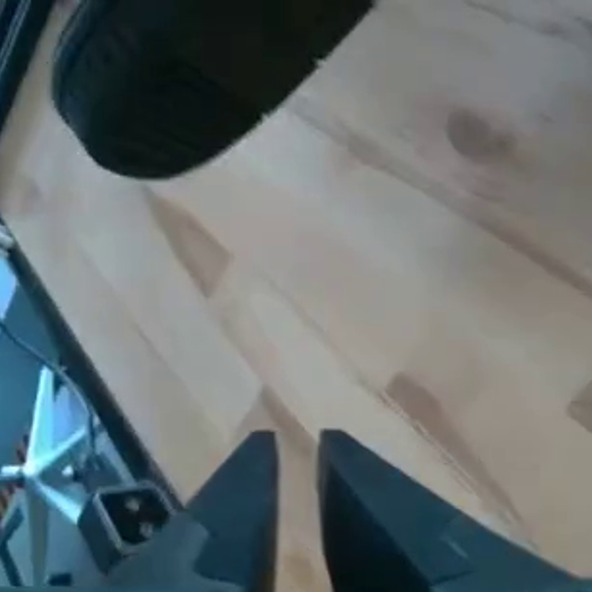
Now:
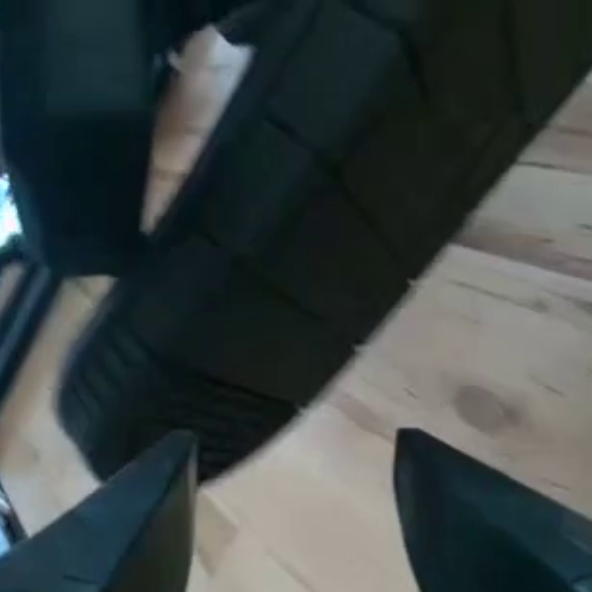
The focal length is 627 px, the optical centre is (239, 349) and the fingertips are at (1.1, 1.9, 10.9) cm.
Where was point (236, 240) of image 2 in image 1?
out of view
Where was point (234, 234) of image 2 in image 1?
out of view
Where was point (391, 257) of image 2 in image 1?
out of view
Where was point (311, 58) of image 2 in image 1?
out of view
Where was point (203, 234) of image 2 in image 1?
out of view
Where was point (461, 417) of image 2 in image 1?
[451, 143]
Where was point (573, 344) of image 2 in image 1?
[578, 70]
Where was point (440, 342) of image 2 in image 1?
[443, 67]
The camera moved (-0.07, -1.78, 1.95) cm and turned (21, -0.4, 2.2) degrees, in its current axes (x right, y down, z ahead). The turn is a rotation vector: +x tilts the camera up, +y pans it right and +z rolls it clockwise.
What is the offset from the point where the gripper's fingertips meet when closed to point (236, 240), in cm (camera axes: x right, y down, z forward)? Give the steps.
Match in image 1: out of view, so can't triangulate
Estimated depth ≈ 13.9 cm
Right of the camera = (x - centre x) * depth / focal length = (236 - 239) * 13.9 / 627 = -0.1 cm
Down from the camera = (y - centre y) * depth / focal length = (240 - 349) * 13.9 / 627 = -2.4 cm
From the fingertips = (right, down, depth) - fingertips = (-0.1, -2.4, 13.9) - (1.1, 1.9, 10.9) = (-1.2, -4.3, 3.0) cm
Between the fingers? no
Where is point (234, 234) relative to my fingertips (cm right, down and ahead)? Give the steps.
Match in image 1: out of view, so can't triangulate
Estimated depth ≈ 13.9 cm
Right of the camera = (x - centre x) * depth / focal length = (234 - 239) * 13.9 / 627 = -0.1 cm
Down from the camera = (y - centre y) * depth / focal length = (234 - 349) * 13.9 / 627 = -2.5 cm
From the fingertips = (right, down, depth) - fingertips = (-0.1, -2.5, 13.9) - (1.1, 1.9, 10.9) = (-1.2, -4.4, 3.0) cm
Between the fingers? no
